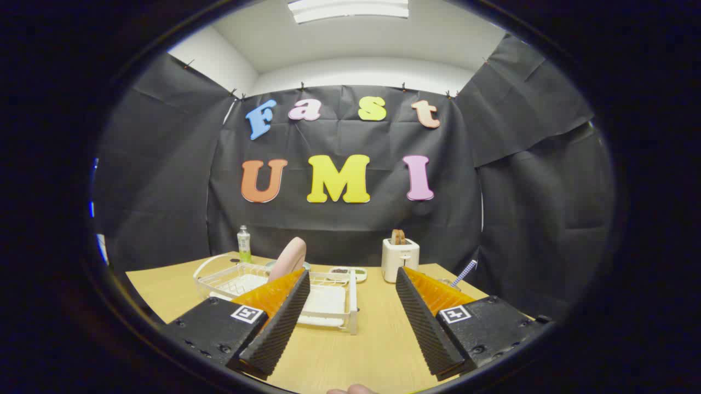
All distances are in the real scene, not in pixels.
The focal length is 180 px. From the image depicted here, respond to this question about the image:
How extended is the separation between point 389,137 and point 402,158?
18.7 centimetres

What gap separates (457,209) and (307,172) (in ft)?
2.966

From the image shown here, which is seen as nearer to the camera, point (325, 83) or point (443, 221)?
point (443, 221)

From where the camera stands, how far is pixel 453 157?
95.9 centimetres

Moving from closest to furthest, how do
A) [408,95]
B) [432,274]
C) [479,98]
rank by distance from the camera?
[432,274], [479,98], [408,95]

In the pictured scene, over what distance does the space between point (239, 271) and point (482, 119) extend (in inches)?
60.58

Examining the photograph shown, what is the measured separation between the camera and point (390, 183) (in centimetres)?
96.5

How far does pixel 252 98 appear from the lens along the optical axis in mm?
989

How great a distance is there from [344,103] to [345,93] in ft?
0.428

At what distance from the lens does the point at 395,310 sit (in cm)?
35.0

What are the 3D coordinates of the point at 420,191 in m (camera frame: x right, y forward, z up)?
(0.366, 0.954, 0.064)

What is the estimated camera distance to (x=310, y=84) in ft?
3.536

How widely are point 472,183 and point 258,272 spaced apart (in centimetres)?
123.9

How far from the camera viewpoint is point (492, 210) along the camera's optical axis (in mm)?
788

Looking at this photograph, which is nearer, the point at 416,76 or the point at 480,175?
the point at 480,175

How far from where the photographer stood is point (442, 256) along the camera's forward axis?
897 millimetres

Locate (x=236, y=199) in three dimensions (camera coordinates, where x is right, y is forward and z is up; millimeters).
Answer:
(-727, 899, 15)

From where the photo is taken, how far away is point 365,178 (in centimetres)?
97.1

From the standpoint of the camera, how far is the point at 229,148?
90.8 centimetres

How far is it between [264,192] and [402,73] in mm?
1605

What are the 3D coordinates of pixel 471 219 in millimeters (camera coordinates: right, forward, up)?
(693, 884, -120)

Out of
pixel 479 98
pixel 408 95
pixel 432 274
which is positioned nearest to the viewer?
pixel 432 274

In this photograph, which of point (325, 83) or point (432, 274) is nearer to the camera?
point (432, 274)
